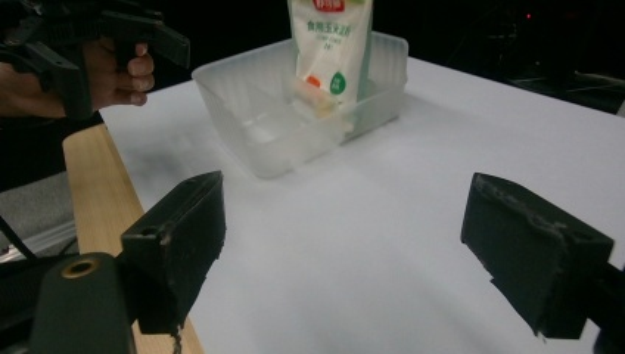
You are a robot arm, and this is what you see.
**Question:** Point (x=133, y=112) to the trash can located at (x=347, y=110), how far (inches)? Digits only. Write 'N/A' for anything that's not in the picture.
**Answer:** N/A

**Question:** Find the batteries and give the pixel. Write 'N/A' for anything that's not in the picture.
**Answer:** N/A

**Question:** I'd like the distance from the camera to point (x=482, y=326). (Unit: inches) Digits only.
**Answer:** 8.3

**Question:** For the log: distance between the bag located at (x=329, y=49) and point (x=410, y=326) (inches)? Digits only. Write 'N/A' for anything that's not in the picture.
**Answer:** 11.7

